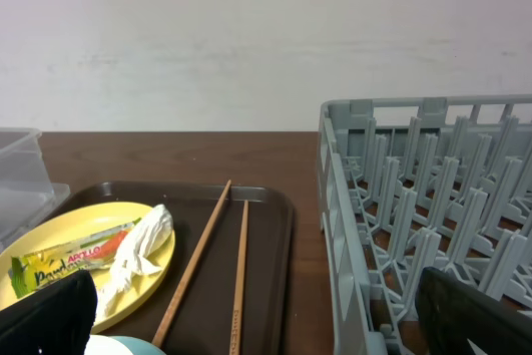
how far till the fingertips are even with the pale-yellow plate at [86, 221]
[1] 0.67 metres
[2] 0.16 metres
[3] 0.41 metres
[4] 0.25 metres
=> [4] 0.25 metres
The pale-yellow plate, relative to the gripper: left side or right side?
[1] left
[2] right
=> [1] left
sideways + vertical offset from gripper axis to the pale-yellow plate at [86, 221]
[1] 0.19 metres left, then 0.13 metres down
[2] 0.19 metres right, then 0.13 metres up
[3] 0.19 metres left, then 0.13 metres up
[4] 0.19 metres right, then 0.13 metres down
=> [1] 0.19 metres left, then 0.13 metres down
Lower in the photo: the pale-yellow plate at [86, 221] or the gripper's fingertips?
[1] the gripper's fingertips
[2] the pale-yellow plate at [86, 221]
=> [1] the gripper's fingertips
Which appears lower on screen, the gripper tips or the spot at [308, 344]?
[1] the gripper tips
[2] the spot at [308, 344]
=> [2] the spot at [308, 344]
